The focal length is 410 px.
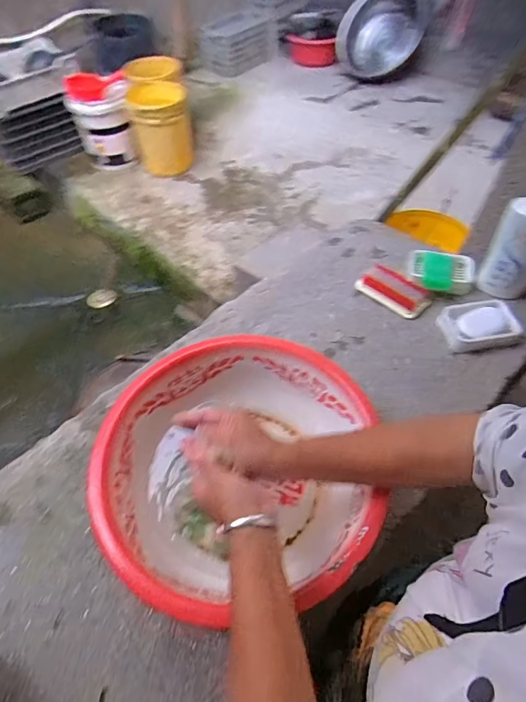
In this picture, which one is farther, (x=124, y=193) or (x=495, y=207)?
(x=124, y=193)

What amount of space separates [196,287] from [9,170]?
130.0cm

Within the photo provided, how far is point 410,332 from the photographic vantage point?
0.763 metres

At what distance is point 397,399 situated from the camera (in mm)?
682

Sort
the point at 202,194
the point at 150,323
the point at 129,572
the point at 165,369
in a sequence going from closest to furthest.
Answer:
the point at 129,572, the point at 165,369, the point at 150,323, the point at 202,194

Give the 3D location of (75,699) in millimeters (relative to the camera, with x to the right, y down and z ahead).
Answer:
(-210, 389, 462)

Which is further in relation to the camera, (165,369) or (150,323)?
(150,323)

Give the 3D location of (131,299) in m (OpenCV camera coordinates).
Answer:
(-0.620, -0.243, 1.960)

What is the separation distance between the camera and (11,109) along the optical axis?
1.991 metres

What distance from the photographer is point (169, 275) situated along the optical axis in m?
1.944

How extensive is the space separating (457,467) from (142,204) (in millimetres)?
2071

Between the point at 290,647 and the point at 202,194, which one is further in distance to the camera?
the point at 202,194

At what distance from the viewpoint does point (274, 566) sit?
0.362 meters

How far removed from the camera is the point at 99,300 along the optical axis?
1.943m

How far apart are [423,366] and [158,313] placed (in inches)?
58.65

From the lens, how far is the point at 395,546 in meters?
0.551

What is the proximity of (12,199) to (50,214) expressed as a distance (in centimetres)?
23.9

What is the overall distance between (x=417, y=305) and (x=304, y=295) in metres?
0.216

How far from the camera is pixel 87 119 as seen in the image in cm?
205.5

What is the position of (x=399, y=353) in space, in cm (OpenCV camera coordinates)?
(24.1, 0.4, 73.5)

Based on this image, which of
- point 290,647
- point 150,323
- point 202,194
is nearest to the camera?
point 290,647

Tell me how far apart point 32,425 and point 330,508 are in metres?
1.456

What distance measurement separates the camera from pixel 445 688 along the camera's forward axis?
0.215 metres
